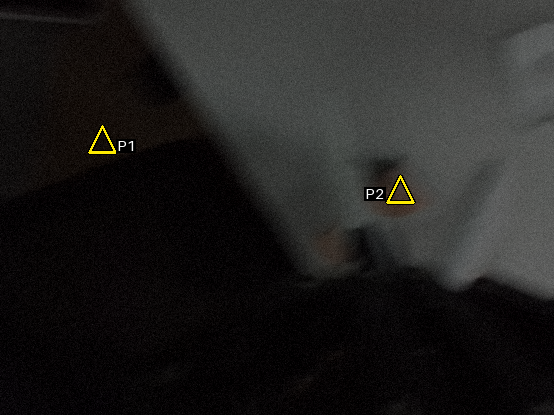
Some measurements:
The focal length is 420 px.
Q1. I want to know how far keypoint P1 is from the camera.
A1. around 162.4 cm

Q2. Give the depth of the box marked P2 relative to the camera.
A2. around 45.3 cm

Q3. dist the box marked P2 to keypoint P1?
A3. around 143.1 cm

